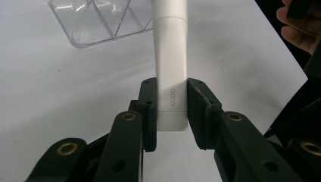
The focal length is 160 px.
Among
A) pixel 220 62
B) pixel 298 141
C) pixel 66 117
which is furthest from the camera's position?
pixel 220 62

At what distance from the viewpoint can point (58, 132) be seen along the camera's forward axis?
12.8cm

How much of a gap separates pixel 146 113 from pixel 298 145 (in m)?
0.06

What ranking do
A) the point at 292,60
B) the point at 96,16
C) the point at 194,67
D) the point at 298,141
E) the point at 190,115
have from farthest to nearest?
the point at 292,60 > the point at 194,67 > the point at 96,16 > the point at 190,115 > the point at 298,141

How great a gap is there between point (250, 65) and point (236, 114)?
0.28 m

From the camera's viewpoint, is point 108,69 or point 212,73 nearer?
point 108,69

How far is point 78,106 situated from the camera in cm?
14.1

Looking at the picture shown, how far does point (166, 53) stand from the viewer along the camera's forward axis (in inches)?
3.98

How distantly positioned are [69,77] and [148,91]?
9.3 centimetres

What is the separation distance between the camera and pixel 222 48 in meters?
0.28

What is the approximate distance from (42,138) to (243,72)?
29.6 cm

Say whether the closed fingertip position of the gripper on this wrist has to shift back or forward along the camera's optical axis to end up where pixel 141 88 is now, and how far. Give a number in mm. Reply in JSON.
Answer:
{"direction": "back", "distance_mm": 19}

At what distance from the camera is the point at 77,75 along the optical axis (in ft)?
0.49

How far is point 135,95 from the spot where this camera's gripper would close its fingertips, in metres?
0.07

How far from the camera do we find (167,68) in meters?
0.10

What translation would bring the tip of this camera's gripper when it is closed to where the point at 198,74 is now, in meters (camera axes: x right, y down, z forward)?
(0.044, -0.030, 0.116)

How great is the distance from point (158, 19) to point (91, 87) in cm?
9.0

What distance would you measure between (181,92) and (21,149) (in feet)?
0.39

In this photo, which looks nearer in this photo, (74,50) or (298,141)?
(298,141)

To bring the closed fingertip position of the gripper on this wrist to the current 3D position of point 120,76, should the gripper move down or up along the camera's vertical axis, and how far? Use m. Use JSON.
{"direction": "up", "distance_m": 0.023}

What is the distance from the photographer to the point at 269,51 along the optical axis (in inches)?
14.88

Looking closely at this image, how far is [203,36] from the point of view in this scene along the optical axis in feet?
0.88

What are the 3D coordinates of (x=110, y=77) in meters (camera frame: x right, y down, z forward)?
(-0.050, -0.013, 0.164)

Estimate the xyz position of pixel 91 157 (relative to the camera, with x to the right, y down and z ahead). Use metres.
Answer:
(-0.028, 0.027, 0.065)

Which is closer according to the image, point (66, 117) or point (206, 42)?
point (66, 117)

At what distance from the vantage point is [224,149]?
0.232 feet

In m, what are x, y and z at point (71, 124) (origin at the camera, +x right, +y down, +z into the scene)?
(-0.073, 0.027, 0.134)
